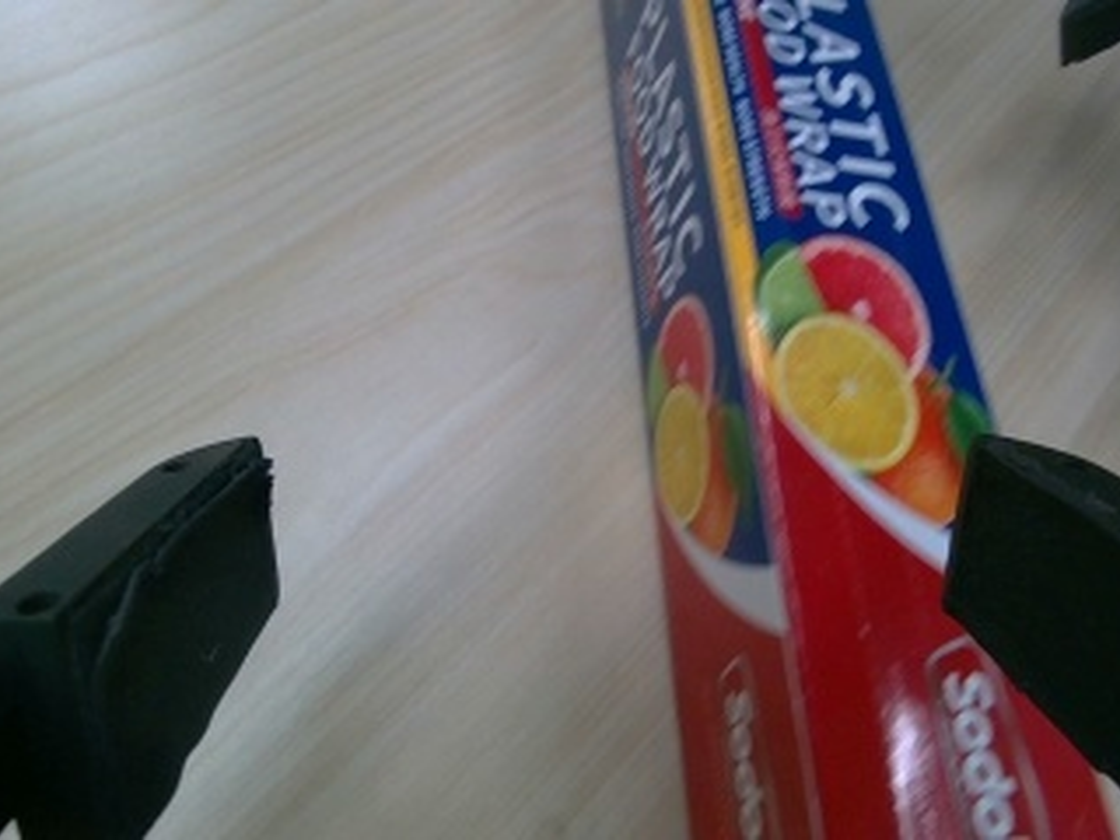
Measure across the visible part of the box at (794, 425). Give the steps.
Physical span ≈ 6.9 cm
Edge pixels: (652, 441), (986, 405)
Span in pixels = √((986 - 652)² + (441 - 405)²) = 336 px
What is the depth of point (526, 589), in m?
0.17
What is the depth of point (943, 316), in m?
0.14
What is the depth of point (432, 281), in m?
0.20
